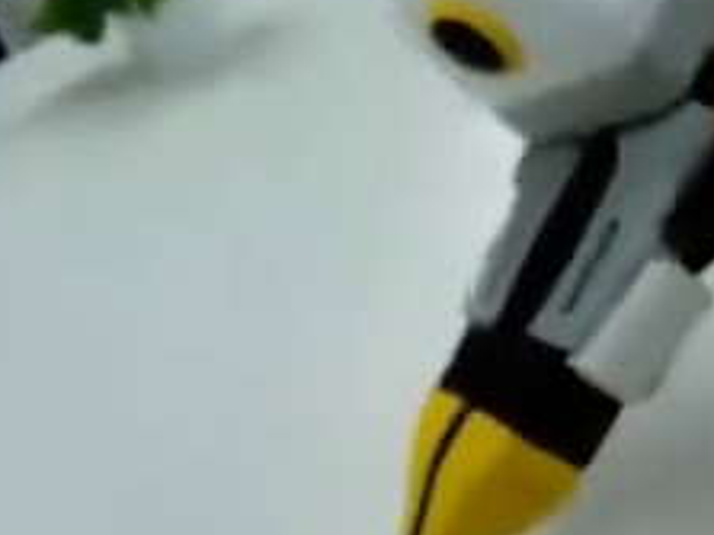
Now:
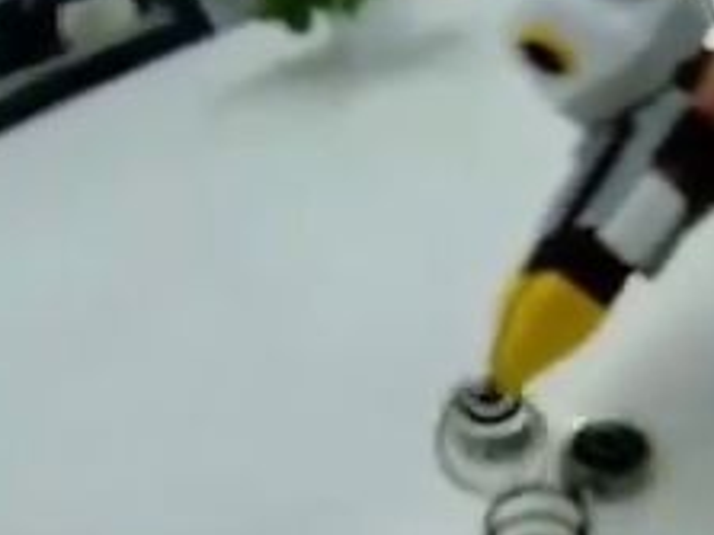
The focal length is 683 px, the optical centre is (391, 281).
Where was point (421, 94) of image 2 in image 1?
[240, 103]
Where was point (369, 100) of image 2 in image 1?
[178, 117]
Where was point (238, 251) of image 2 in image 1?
[20, 360]
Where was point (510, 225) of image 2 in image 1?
[391, 283]
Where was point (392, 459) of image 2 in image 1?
out of view
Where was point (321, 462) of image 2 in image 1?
out of view
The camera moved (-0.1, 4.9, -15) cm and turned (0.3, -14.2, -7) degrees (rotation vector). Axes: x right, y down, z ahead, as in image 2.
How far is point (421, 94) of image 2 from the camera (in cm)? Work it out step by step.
In image 1: (240, 103)
Lens distortion: too large to triangulate
Depth by eye ~ 79.9 cm
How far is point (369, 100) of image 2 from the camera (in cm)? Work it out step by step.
In image 1: (178, 117)
Lens distortion: too large to triangulate
Depth by eye ~ 81.1 cm
